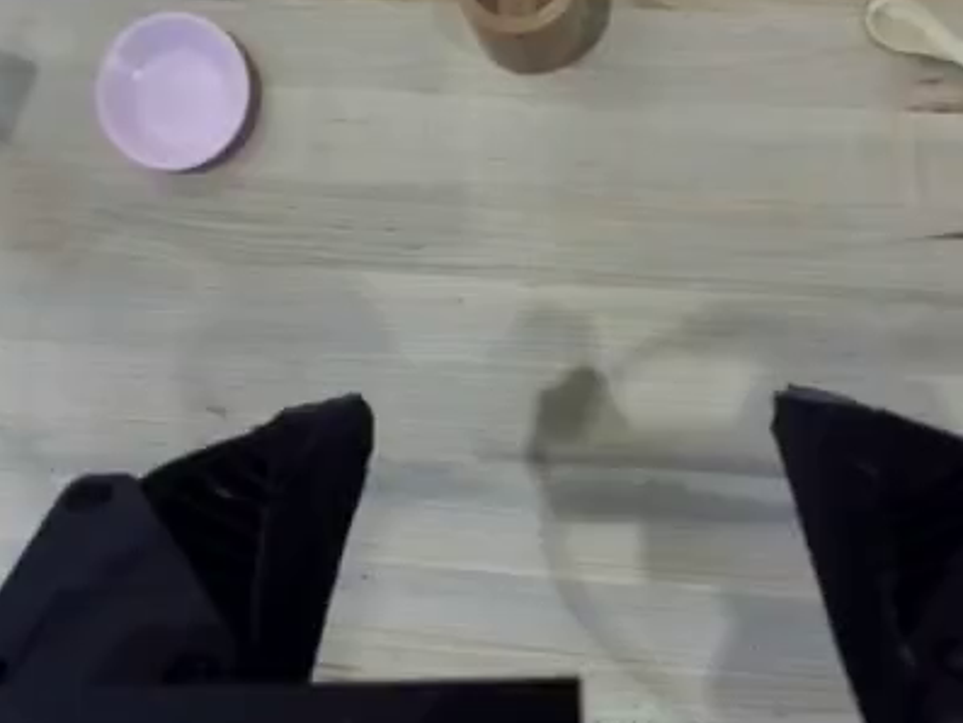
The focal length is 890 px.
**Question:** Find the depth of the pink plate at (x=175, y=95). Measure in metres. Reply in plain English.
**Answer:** From the lens, the pink plate at (x=175, y=95) is about 0.447 metres away.

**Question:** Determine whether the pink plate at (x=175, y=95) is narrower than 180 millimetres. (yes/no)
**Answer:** Yes.

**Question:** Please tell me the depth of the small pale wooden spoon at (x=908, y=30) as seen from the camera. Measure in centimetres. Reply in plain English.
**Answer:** From where the picture was taken, the small pale wooden spoon at (x=908, y=30) is about 42.2 centimetres away.

